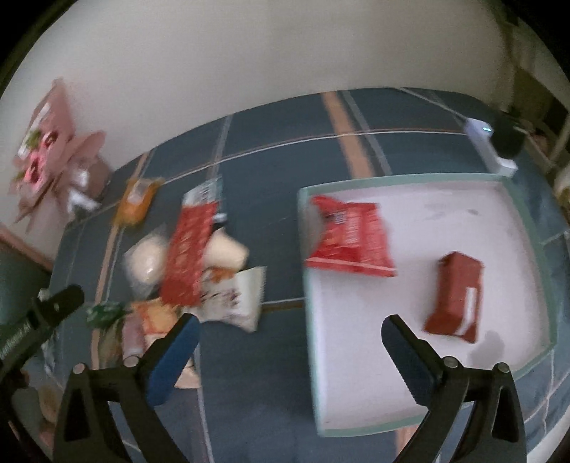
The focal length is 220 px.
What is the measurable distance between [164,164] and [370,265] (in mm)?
413

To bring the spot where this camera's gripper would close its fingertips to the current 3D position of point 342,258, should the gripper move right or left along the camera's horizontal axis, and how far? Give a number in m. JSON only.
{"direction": "right", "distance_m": 0.042}

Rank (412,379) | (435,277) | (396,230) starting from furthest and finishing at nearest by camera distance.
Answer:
(396,230)
(435,277)
(412,379)

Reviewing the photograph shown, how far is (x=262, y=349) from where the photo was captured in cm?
19.3

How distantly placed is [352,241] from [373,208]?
0.139 ft

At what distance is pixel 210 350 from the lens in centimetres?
20.1

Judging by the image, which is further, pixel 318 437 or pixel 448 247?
pixel 448 247

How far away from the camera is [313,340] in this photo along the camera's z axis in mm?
159

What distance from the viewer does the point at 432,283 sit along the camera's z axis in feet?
0.59

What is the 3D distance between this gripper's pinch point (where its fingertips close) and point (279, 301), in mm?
81

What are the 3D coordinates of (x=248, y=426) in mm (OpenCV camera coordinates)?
(-39, 172, 160)

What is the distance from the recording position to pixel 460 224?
0.19 metres

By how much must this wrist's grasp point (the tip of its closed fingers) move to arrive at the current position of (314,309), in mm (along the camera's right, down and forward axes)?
(19, 11, 43)

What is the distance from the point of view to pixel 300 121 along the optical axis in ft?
1.04

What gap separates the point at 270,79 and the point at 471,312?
0.47 meters

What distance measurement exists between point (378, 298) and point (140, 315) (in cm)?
23.9

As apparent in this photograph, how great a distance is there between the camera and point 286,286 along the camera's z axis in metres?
0.21

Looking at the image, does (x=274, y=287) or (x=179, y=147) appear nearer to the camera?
(x=274, y=287)

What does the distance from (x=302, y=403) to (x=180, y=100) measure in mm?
533

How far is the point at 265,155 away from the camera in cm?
29.7

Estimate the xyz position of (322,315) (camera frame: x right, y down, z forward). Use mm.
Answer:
(31, 59, 192)

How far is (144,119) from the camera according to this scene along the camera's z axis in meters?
0.35

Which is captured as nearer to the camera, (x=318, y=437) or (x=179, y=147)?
(x=318, y=437)

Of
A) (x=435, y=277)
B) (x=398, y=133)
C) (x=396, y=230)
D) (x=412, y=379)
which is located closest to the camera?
(x=412, y=379)

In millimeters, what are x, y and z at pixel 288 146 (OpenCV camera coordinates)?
(-1, -152, 296)

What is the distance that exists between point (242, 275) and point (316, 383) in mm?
121

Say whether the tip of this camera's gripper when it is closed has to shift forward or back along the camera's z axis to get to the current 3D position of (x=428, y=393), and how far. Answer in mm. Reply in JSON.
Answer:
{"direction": "back", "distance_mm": 75}
